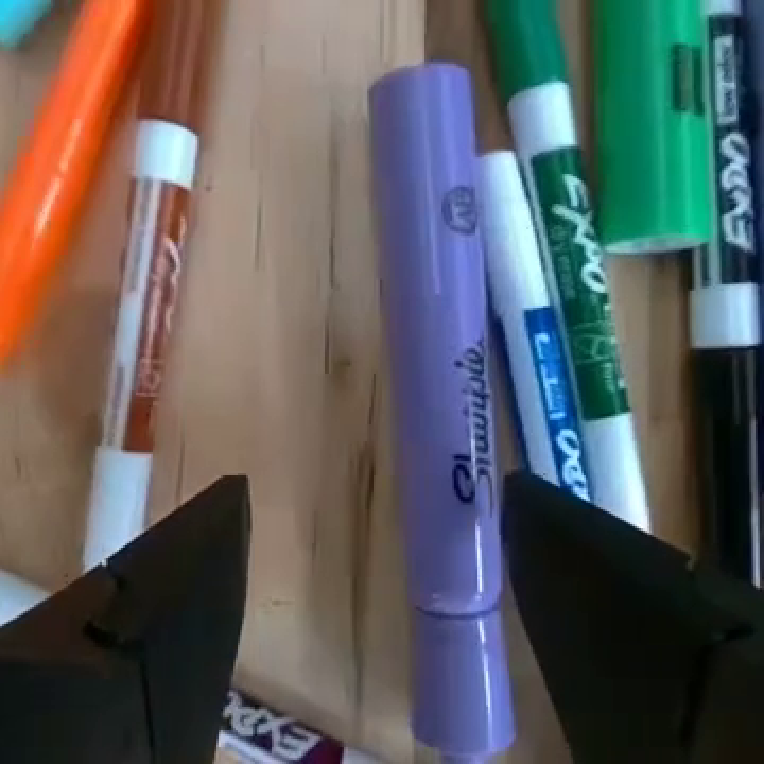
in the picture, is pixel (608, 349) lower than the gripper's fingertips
No.
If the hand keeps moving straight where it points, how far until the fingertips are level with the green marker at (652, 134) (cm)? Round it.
Roughly 3 cm.
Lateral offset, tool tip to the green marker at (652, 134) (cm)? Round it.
Around 5 cm right.
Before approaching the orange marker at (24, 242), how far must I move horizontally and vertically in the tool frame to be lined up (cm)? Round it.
It's 6 cm left and 4 cm up.
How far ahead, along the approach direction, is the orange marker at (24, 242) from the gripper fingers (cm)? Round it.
It's 2 cm.
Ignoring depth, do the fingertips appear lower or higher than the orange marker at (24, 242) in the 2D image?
In the 2D image, the fingertips appear lower than the orange marker at (24, 242).
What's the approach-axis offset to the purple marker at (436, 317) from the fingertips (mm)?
It's 16 mm.
